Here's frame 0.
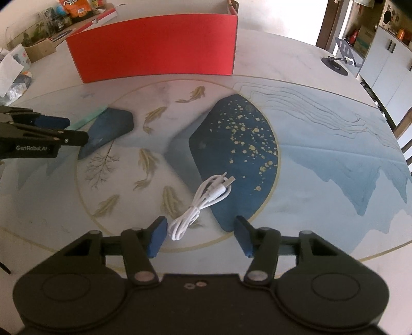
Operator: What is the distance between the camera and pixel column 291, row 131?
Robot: about 8.8 inches
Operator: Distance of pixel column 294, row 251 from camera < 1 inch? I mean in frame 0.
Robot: no
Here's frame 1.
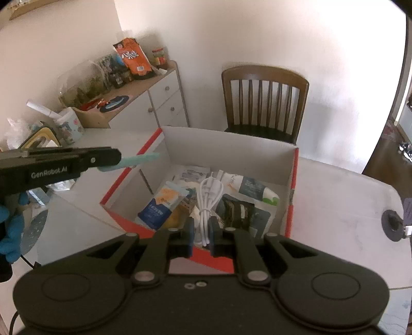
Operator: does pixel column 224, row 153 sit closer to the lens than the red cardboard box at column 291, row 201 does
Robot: no
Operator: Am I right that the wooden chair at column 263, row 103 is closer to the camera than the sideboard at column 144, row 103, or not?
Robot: no
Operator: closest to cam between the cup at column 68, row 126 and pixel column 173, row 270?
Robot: pixel column 173, row 270
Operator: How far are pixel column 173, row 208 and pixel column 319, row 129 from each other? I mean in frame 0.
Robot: about 8.7 inches
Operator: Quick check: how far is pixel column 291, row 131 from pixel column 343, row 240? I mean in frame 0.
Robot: about 5.8 inches
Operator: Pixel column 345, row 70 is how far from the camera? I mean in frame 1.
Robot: about 25.2 inches
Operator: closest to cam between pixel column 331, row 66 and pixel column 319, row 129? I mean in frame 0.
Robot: pixel column 319, row 129
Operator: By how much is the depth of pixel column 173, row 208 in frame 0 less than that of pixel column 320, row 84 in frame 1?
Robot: 23.4 inches
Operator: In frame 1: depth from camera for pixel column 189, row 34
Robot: about 32.5 inches
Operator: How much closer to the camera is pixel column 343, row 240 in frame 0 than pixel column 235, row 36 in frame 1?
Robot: 23.9 inches
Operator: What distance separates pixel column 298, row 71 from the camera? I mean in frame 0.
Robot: about 12.0 inches
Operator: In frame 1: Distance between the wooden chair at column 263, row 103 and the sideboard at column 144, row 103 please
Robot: about 25.1 inches
